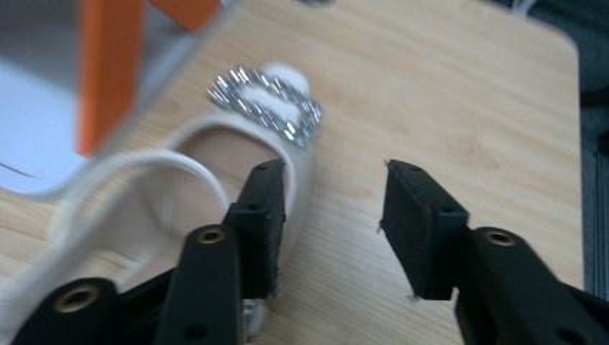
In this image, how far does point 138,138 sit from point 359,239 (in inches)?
5.70

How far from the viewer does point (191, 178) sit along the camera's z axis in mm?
179

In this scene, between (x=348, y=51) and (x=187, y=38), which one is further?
(x=348, y=51)

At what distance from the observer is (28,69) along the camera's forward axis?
7.48 inches

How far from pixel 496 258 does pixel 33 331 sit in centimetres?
8.2

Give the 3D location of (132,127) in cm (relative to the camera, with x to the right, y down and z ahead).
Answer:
(-10.4, -2.7, 18.8)

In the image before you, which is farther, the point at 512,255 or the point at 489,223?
the point at 489,223

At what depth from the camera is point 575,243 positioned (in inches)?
7.86

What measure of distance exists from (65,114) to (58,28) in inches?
2.85

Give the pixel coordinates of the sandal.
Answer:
[178, 166]

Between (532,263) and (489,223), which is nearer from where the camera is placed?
(532,263)

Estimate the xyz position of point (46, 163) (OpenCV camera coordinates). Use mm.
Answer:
(-138, -5, 167)

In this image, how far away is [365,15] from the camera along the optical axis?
269mm

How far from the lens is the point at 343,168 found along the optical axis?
0.653ft

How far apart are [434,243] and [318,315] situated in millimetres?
105

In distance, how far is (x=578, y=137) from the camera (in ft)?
0.789

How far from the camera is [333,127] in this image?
0.212m

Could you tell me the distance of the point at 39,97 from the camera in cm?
18.3
